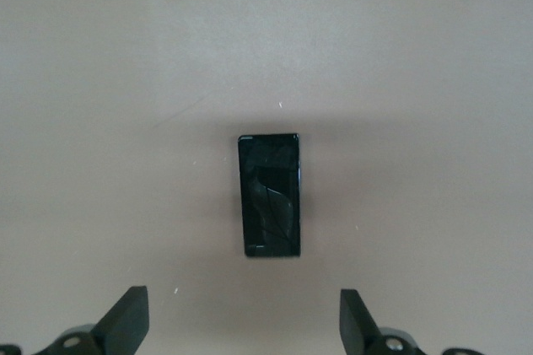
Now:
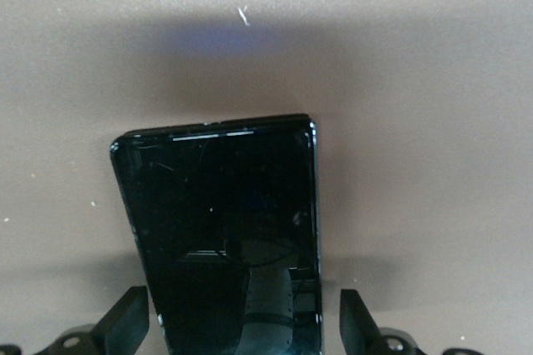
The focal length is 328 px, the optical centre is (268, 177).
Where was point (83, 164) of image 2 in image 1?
[223, 144]
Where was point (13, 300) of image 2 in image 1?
[184, 196]
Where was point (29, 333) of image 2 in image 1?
[186, 212]
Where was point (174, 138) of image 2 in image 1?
[256, 136]
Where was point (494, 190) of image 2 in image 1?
[360, 162]
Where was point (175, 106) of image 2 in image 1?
[256, 127]
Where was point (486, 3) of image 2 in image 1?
[349, 103]
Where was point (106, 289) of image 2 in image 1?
[220, 193]
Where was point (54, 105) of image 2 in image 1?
[219, 125]
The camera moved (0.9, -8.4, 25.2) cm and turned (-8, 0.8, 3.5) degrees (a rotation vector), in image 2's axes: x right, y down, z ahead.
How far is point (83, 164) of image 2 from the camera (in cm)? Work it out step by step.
Same point in image 1: (223, 144)
Lens distortion: small
Without the rotation = (223, 144) rotated by (8, -0.8, -3.5) degrees = (214, 100)
Disparity in x = 214 - 83 = 131 px
Pixels from centre = 214 - 268 = -54 px
Depth = (focal length * move right - pixels from centre * move ahead) / disparity = (328 * 0.9 - (-54) * 25.2) / 131 = (295.2 - (-1360.8)) / 131 = 1656 / 131 = 12.6 cm
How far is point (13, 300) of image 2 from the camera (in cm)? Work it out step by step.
Same point in image 1: (184, 196)
Lens distortion: small
Without the rotation = (184, 196) rotated by (8, -0.8, -3.5) degrees = (179, 155)
Disparity in x = 179 - 13 = 166 px
Pixels from centre = 179 - 268 = -89 px
Depth = (focal length * move right - pixels from centre * move ahead) / disparity = (328 * 0.9 - (-89) * 25.2) / 166 = (295.2 - (-2242.8)) / 166 = 2538 / 166 = 15.3 cm
